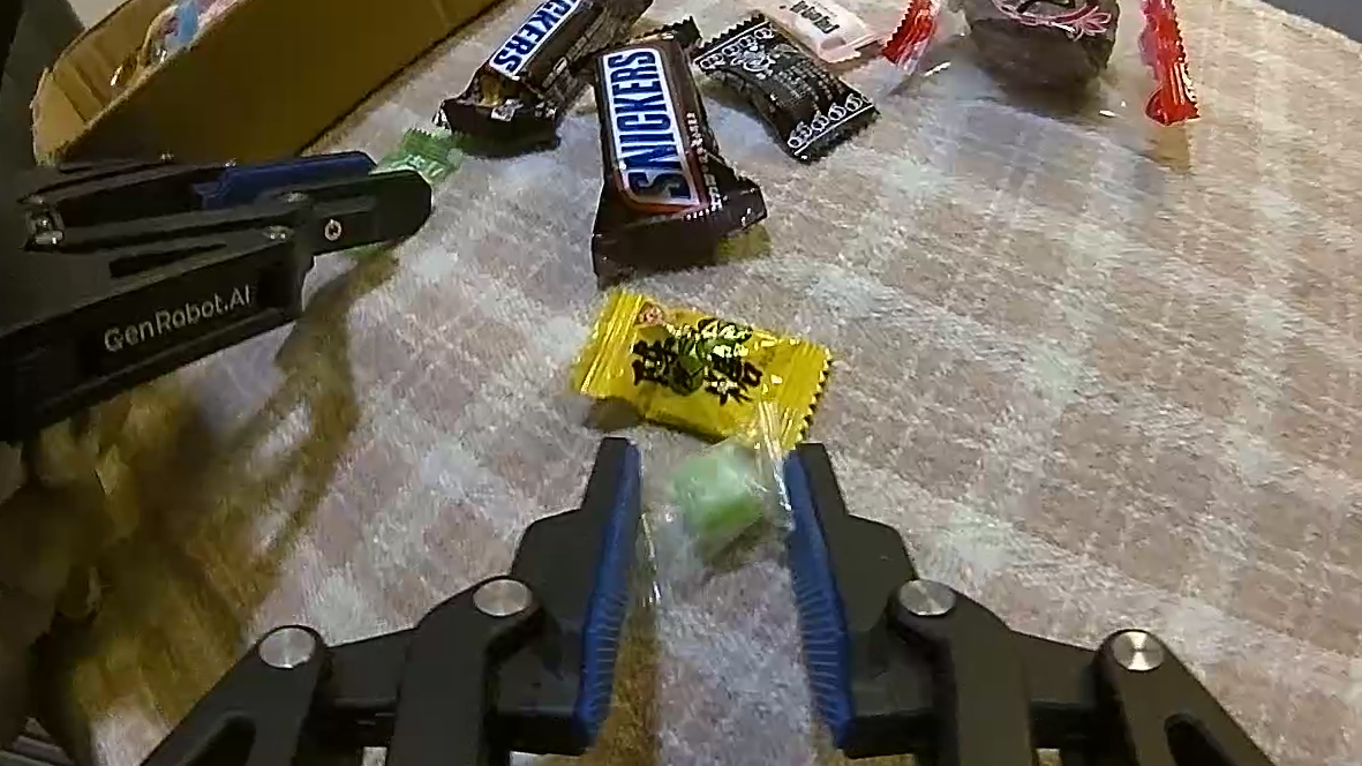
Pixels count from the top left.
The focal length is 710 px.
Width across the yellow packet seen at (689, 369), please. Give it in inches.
0.9 in.

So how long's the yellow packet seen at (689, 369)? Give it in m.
0.047 m.

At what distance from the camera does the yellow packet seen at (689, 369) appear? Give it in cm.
13.8 cm.

